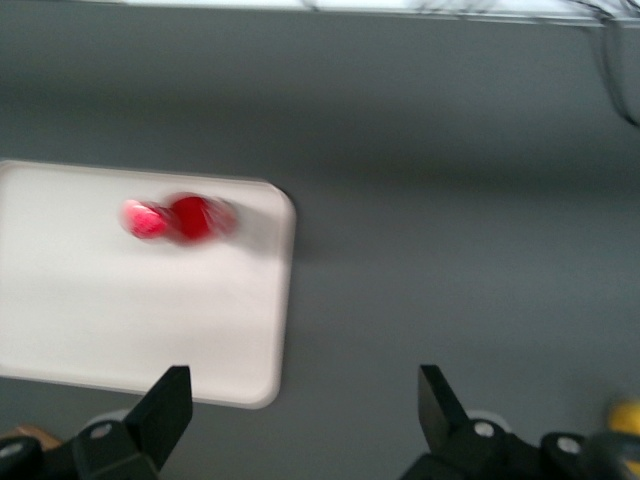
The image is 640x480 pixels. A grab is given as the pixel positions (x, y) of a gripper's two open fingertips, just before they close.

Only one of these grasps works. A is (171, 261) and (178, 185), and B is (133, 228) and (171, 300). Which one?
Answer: A

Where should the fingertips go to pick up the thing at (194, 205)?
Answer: [[161, 197], [161, 246]]

